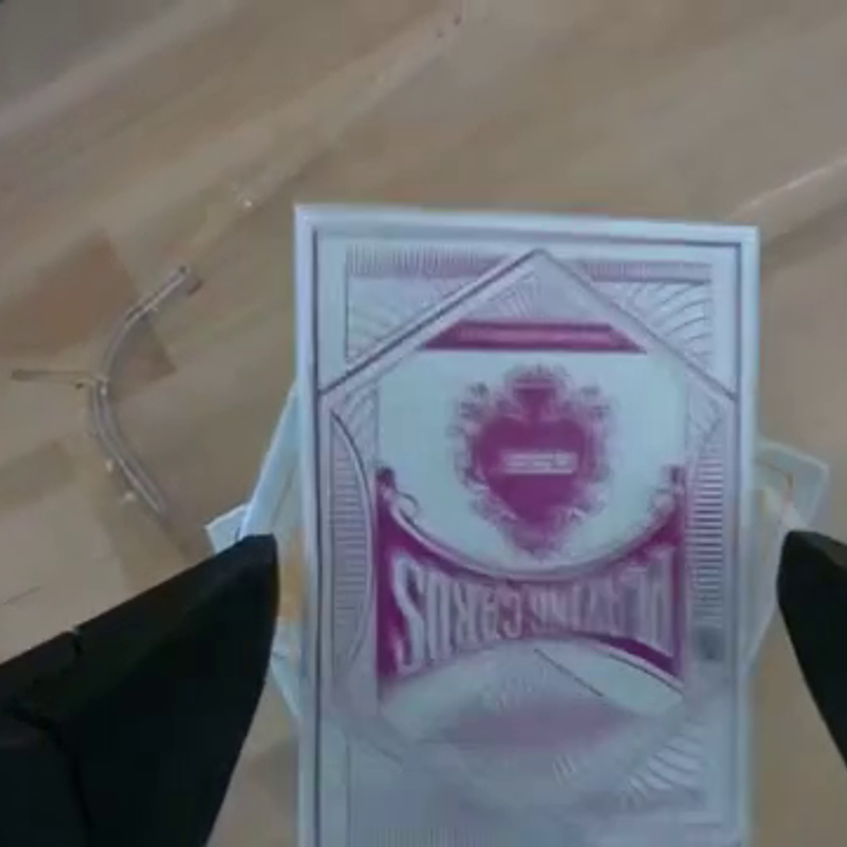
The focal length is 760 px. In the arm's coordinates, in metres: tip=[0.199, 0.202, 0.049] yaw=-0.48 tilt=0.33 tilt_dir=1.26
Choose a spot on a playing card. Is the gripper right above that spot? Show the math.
Playing card: at (518, 504)
Where the gripper would land: (535, 563)
Gap right in the picture ≈ -0.002 m
Gap up in the picture ≈ 0.008 m
Picture right, in the arm's axes = (cos(yaw), sin(yaw)) = (cos(-0.48), sin(-0.48)) = (0.887, -0.462)
Picture up, in the arm's axes = (-sin(yaw), cos(yaw)) = (0.462, 0.887)
Move = gap right × picture right + gap up × picture up = -0.002 × (0.887, -0.462) + 0.008 × (0.462, 0.887) = (0.002, 0.008) m
Target = tip + move = (0.199, 0.202) + (0.002, 0.008) = (0.201, 0.210) m
Distance to move = √(0.002² + 0.008²) = 0.008 m
Lined up (within 0.02 m)? 0.008 < 0.02, so yes
